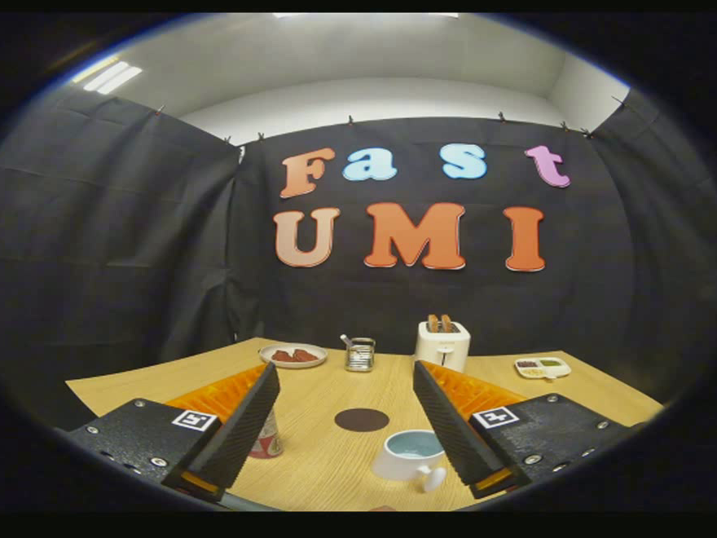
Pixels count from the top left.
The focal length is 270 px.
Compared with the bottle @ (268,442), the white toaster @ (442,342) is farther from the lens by 32.9 cm.
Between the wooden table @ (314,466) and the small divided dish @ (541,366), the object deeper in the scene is the small divided dish.
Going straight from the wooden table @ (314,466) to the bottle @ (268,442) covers 8.5 cm.
